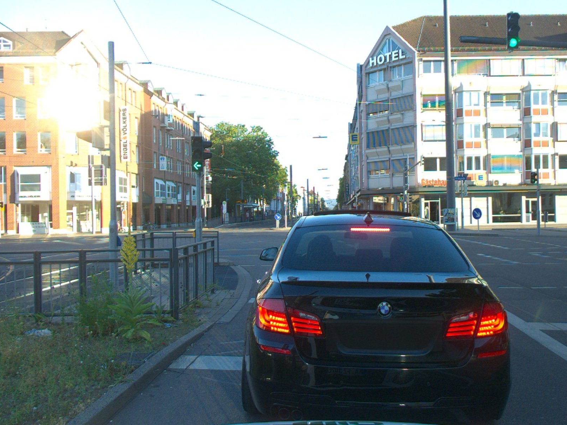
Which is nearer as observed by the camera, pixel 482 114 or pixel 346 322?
pixel 346 322

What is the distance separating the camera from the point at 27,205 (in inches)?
2445

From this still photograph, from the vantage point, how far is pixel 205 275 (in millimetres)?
9668

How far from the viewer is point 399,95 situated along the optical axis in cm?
5737

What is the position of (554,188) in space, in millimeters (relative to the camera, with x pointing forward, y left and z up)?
(55128, -26560, 2274)

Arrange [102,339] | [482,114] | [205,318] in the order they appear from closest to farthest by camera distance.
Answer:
[102,339], [205,318], [482,114]

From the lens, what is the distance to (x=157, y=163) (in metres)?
77.9

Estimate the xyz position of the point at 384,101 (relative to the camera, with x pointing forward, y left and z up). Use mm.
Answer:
(59002, -10481, 11005)

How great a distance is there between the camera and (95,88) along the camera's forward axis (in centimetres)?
6061

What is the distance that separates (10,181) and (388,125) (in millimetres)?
38227

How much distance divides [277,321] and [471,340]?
1.15 m

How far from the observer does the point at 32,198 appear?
188 ft

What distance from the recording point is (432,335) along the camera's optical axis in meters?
3.20

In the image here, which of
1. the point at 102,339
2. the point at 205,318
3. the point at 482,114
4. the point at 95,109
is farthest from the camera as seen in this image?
the point at 95,109

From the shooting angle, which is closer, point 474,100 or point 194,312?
point 194,312

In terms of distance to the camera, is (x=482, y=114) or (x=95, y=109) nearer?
(x=482, y=114)

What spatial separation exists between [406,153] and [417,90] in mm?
5972

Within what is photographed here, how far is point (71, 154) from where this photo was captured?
5855 centimetres

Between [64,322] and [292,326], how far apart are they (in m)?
5.49

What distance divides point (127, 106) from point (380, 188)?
101ft

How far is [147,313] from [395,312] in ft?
16.3

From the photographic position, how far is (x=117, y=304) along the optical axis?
6.95 metres

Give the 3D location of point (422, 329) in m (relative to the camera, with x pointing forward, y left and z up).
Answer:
(3.28, -0.81, -0.65)
